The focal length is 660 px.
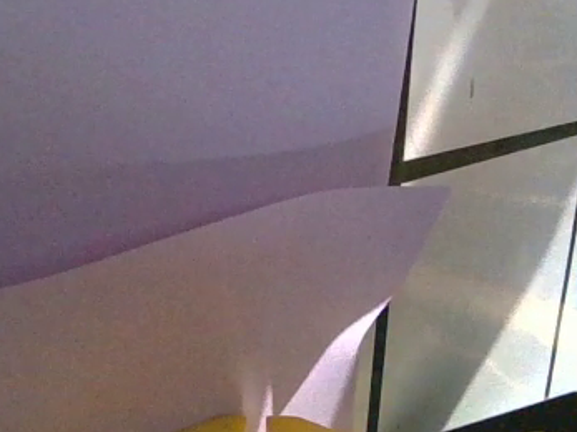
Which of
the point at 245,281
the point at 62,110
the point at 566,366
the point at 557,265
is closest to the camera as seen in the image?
the point at 62,110

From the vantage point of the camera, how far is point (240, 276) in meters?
0.087

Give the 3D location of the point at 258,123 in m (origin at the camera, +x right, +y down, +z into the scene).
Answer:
(-0.004, -0.012, 0.086)

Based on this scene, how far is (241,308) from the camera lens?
0.288 ft

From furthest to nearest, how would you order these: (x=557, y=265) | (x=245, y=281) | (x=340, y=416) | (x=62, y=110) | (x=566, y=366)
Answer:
(x=566, y=366), (x=557, y=265), (x=340, y=416), (x=245, y=281), (x=62, y=110)

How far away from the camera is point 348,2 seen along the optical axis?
3.69 inches

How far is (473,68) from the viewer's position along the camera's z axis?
12.7 centimetres

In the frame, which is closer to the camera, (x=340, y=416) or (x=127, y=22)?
(x=127, y=22)

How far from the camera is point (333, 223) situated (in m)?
0.098

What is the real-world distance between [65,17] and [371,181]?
0.196 feet

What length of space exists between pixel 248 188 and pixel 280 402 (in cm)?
3.4

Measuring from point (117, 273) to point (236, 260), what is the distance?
0.018 meters

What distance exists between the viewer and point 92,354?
72mm

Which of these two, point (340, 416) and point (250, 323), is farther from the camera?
point (340, 416)

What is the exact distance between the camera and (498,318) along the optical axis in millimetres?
165

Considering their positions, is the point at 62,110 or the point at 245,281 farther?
the point at 245,281

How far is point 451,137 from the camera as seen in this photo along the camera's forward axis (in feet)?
0.414

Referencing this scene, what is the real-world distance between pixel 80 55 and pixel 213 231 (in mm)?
28

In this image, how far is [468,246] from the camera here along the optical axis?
142 mm

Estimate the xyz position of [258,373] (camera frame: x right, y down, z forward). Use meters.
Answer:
(-0.004, 0.022, 0.093)

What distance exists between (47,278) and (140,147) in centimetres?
1.7

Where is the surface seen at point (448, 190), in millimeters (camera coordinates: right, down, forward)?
(31, -5, 129)

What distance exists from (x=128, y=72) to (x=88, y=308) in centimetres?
2.6
